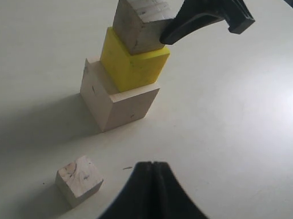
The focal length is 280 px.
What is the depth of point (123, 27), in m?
0.321
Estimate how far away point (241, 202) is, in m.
0.425
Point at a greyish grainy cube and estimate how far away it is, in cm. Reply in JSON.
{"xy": [140, 19], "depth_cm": 29.3}
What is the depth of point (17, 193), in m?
0.336
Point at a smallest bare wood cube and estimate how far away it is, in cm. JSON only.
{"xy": [79, 179], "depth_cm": 32.8}
